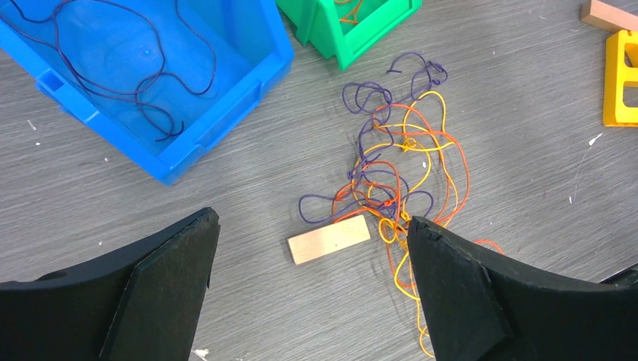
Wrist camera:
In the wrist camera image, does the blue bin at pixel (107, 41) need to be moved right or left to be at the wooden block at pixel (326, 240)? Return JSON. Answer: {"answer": "right"}
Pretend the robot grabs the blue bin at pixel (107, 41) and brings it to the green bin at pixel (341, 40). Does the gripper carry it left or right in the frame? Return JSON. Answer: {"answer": "right"}
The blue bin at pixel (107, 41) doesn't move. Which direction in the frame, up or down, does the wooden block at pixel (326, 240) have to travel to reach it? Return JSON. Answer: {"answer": "up"}
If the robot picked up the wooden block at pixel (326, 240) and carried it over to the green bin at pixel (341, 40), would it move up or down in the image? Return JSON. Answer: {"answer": "up"}
